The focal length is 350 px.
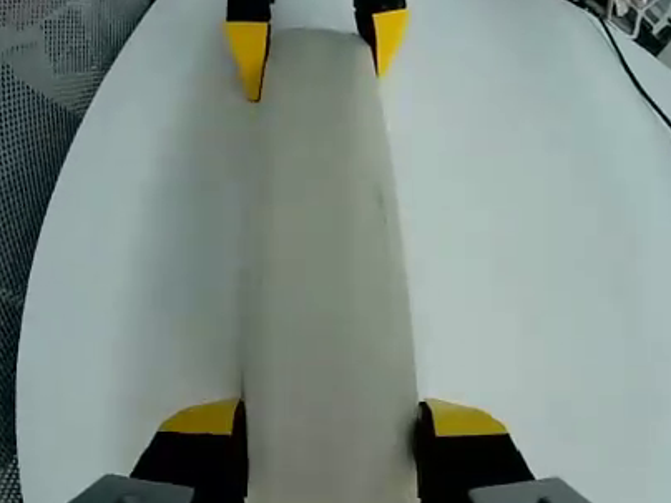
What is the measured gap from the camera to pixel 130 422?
0.111 m

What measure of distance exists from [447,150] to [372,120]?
65mm

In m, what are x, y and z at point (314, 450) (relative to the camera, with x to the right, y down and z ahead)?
(-0.006, 0.057, 0.089)

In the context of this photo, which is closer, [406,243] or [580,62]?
[406,243]

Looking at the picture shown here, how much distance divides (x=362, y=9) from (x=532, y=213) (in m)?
0.146

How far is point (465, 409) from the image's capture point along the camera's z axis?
94 mm

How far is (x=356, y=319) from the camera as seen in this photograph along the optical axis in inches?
4.16

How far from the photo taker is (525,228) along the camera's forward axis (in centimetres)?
17.2

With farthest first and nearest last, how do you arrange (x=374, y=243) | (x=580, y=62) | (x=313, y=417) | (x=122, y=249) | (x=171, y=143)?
(x=580, y=62) > (x=171, y=143) > (x=122, y=249) > (x=374, y=243) > (x=313, y=417)

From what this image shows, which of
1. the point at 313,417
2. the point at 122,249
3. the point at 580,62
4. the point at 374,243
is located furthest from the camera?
the point at 580,62

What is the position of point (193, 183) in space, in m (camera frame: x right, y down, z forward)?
(-0.067, -0.032, 0.154)

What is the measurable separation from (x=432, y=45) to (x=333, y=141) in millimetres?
165

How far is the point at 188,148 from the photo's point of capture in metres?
0.162

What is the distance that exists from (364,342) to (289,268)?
0.033 metres

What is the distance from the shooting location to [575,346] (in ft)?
0.493

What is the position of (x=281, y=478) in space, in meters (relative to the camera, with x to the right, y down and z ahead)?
(-0.015, 0.065, 0.084)

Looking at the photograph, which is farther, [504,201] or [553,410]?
[504,201]

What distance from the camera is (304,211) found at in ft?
0.385

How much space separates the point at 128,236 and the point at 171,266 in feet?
0.091

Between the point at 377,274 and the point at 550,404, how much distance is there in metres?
0.117

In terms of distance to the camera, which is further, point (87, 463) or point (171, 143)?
point (171, 143)

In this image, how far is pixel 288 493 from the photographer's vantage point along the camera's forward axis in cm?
8.3

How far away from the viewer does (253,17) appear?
136mm
